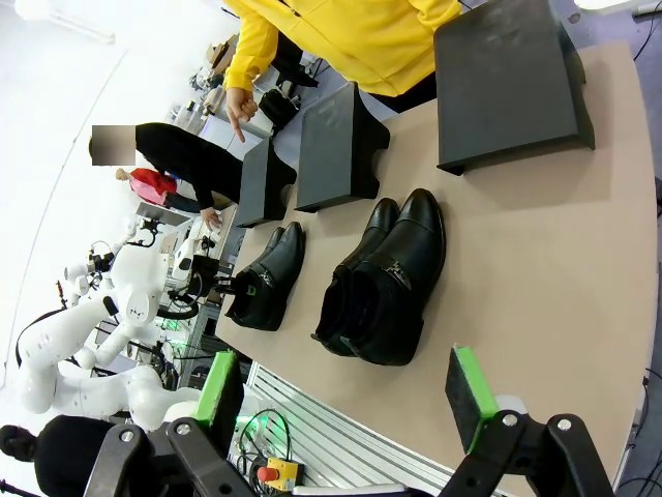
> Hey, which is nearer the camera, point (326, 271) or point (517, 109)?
Point (517, 109).
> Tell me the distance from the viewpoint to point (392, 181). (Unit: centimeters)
69.1 centimetres.
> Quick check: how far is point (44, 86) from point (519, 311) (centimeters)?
561.9 centimetres.
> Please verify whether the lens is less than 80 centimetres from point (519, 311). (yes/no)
Yes.
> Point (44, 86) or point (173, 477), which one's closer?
Point (173, 477).
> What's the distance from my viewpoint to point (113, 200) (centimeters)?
430.1 centimetres.
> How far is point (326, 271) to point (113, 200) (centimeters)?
459.4 centimetres.
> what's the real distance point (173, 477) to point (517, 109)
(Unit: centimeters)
48.1 centimetres.
